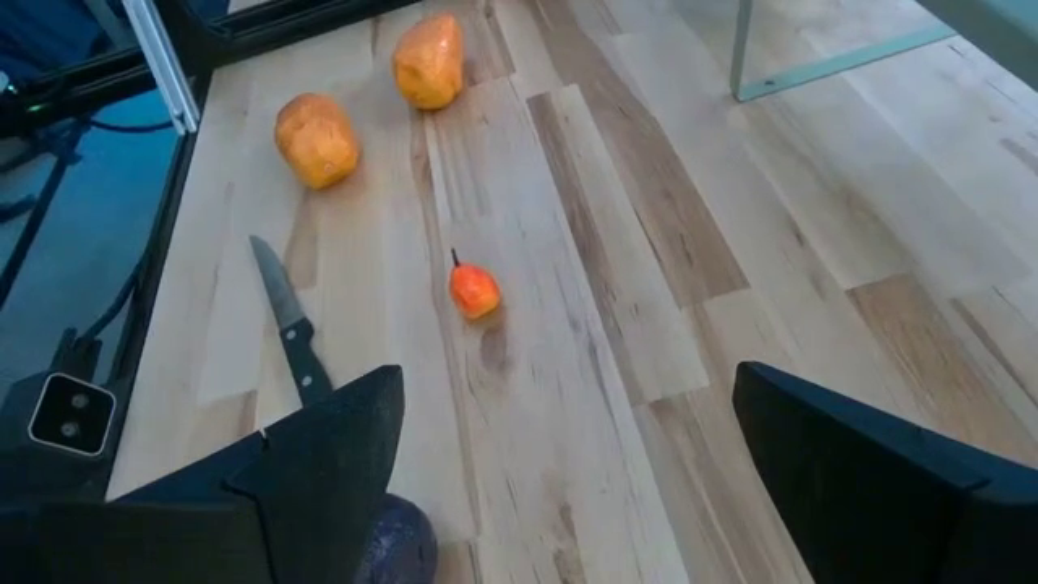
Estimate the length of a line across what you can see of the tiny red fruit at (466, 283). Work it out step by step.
Real span ~ 2.6 cm
Opposite edges: (450, 292), (489, 273)
Span in pixels = sqrt((489 - 450)**2 + (292 - 273)**2) = 43 px
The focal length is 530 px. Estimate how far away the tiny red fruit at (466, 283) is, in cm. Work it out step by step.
Depth = focal length * real span / span in pixels = 530 * 2.6 / 43 = 32.0 cm
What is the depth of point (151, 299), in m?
0.398
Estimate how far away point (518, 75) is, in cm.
45.9
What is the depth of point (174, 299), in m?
0.394
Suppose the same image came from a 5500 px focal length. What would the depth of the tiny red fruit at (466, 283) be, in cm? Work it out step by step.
Depth = focal length * real span / span in pixels = 5500 * 2.6 / 43 = 332.6 cm
